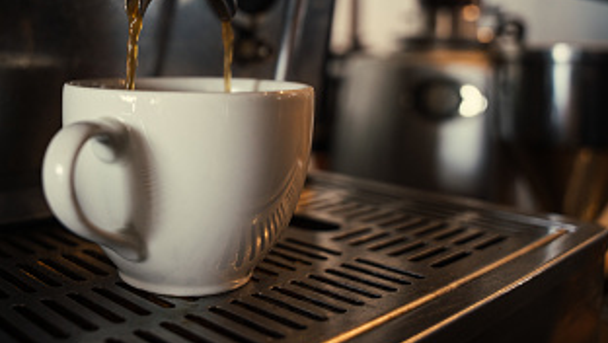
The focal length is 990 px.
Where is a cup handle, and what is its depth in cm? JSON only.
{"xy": [67, 190], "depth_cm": 31.8}
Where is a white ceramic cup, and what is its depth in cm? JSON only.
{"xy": [180, 176], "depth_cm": 33.0}
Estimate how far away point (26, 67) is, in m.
0.44
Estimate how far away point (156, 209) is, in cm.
33.3
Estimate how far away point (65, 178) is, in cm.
31.8
